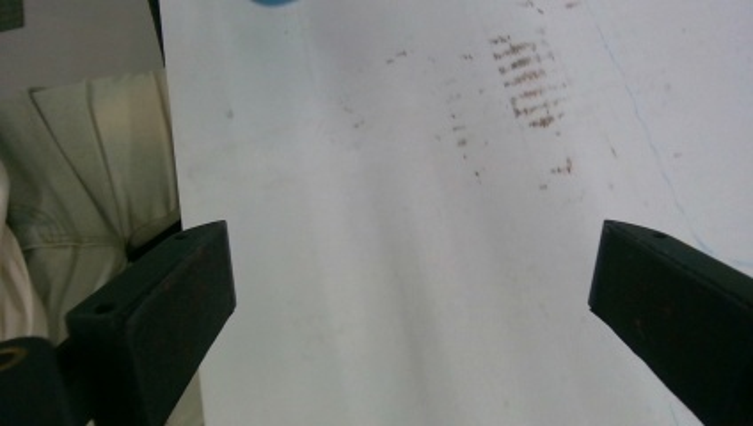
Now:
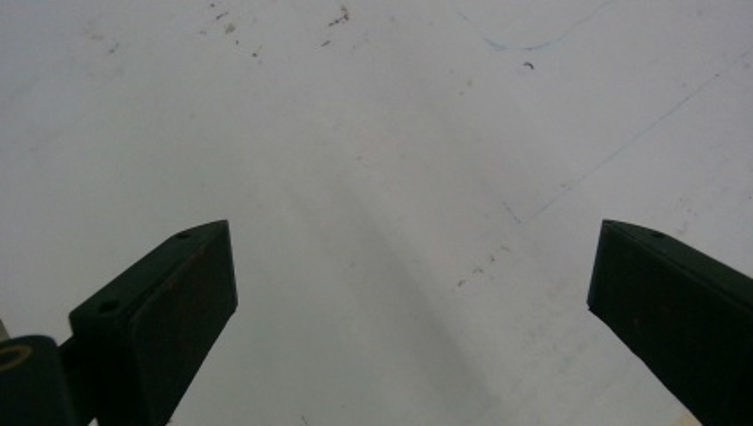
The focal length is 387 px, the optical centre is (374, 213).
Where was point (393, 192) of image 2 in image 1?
[561, 352]
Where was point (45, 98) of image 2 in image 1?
[288, 145]
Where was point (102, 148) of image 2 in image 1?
[319, 205]
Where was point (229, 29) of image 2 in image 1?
[462, 142]
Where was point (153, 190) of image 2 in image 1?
[349, 261]
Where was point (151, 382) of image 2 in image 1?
on the gripper
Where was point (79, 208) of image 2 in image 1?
[283, 250]
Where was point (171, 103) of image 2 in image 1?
[390, 190]
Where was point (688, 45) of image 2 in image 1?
out of view
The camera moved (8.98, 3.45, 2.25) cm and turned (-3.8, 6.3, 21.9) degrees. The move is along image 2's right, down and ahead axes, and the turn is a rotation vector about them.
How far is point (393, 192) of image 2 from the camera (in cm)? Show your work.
Match in image 1: (561, 352)
Lens distortion: small
Corrected for the turn = (561, 352) rotated by (3.8, -6.3, -21.9) degrees = (540, 252)
Parallax in x = 540 - 393 = 147 px
Pixels from centre = 540 - 374 = 166 px
Depth = (focal length * move right - pixels from centre * move ahead) / parallax = (387 * 8.98 - 166 * 2.25) / 147 = (3475.26 - 373.5) / 147 = 3101.76 / 147 = 21.1 cm
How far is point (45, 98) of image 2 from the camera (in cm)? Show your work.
Match in image 1: (288, 145)
Lens distortion: small
Corrected for the turn = (288, 145) rotated by (3.8, -6.3, -21.9) degrees = (216, 163)
Parallax in x = 216 - 45 = 171 px
Pixels from centre = 216 - 374 = -158 px
Depth = (focal length * move right - pixels from centre * move ahead) / parallax = (387 * 8.98 - (-158) * 2.25) / 171 = (3475.26 - (-355.5)) / 171 = 3830.76 / 171 = 22.4 cm
